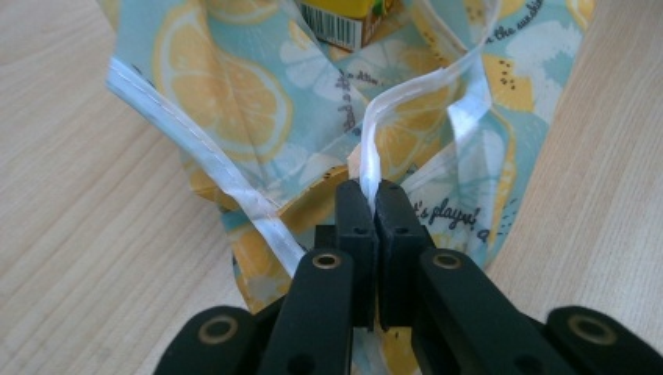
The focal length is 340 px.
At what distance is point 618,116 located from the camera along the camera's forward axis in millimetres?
170

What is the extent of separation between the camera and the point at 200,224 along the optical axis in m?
0.151

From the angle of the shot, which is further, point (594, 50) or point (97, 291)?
point (594, 50)

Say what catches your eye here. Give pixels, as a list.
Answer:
- cloth (235,86)

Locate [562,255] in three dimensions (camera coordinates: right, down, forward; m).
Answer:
(0.098, 0.029, 0.144)

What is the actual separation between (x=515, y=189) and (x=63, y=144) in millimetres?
207

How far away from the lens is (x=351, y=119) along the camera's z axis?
16.1cm

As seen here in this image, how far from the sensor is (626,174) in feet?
0.516

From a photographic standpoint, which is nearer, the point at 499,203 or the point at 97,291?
the point at 499,203

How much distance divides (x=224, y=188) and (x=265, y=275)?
0.109ft

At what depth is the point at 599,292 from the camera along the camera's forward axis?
0.137 metres

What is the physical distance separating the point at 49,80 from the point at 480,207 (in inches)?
8.97

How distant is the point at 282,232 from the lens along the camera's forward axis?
0.112m

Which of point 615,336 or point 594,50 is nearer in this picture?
point 615,336

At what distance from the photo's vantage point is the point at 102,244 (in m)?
0.149

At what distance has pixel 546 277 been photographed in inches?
5.54

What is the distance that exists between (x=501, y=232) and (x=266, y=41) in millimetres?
131

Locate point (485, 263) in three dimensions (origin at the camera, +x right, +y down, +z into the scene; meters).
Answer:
(0.049, 0.024, 0.109)
